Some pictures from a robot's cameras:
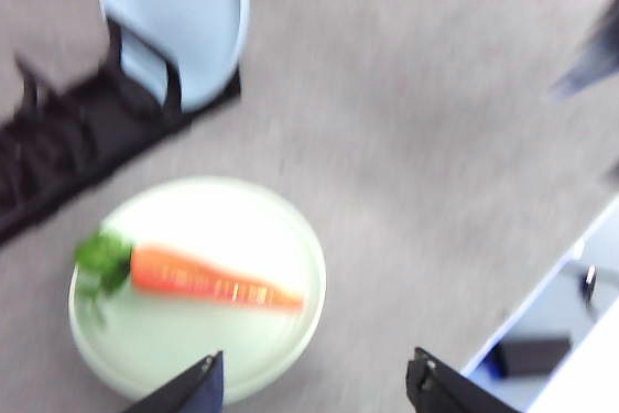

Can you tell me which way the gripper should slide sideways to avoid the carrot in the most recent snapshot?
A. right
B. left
A. right
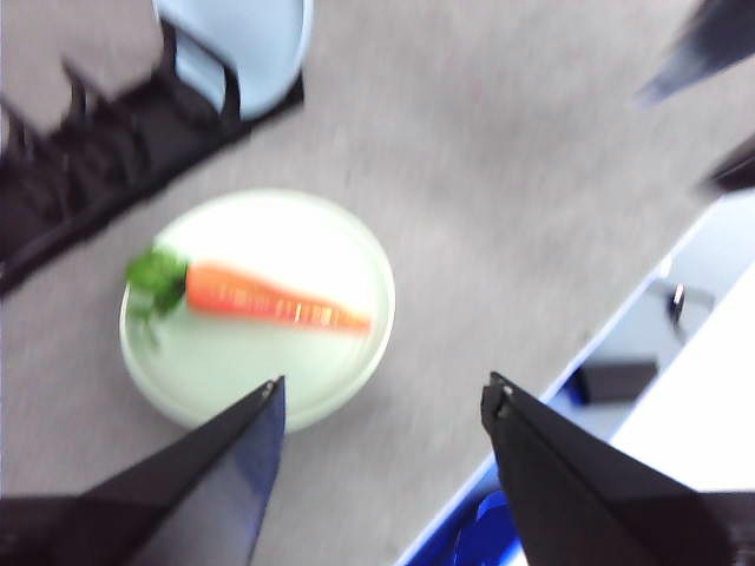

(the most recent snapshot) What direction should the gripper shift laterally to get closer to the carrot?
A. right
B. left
B. left
